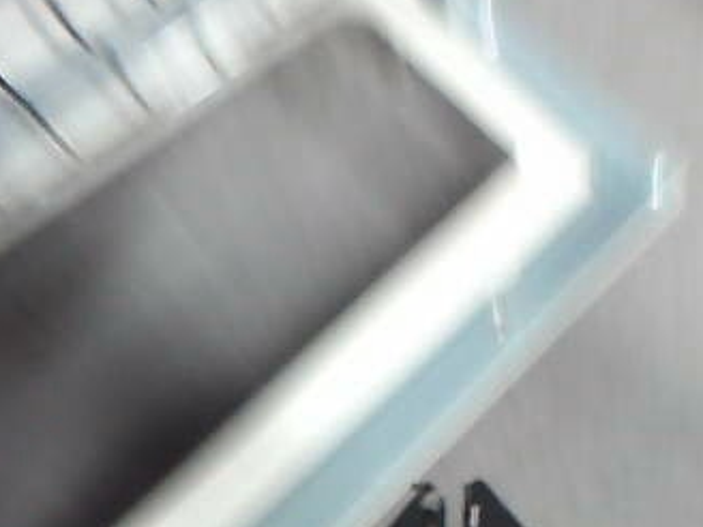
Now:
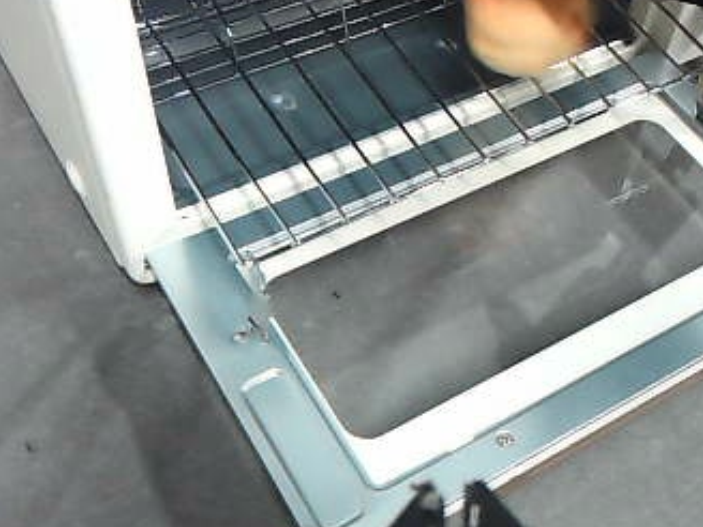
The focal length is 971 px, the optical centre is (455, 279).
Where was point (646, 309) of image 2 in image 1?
[380, 343]
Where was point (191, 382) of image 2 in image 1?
out of view
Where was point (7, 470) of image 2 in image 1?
out of view
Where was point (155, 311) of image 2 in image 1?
out of view
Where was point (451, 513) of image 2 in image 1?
on the gripper
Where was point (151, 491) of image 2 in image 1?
out of view
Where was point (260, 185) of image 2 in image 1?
out of view
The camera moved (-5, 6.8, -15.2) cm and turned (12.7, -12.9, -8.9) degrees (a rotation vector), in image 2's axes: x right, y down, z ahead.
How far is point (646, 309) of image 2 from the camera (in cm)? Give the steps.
Match in image 1: (380, 343)
Lens distortion: small
Without the rotation = (380, 343) rotated by (-12.7, 12.9, 8.9) degrees = (574, 572)
Shift in y = 572 - 309 = 263 px
Pixels from centre = 572 - 279 = 293 px
Depth = (focal length × move down - pixels from centre × move ahead) / shift = (971 × 6.8 - 293 × (-15.2)) / 263 = (6602.8 - (-4453.6)) / 263 = 11056.4 / 263 = 42.0 cm
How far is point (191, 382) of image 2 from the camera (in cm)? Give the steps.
Match in image 1: out of view, so can't triangulate
Estimated depth ≈ 42.6 cm
